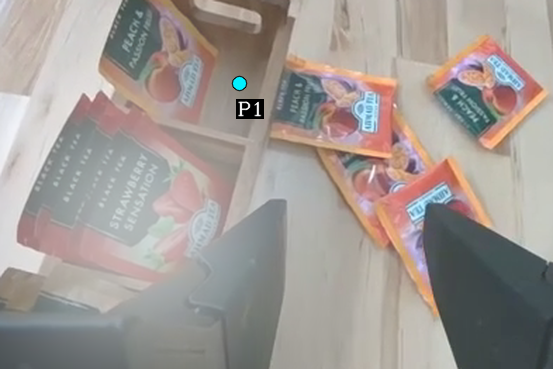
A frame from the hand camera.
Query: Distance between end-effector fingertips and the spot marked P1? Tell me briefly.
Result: The spot marked P1 is located 200 mm from the end effector's fingertips.
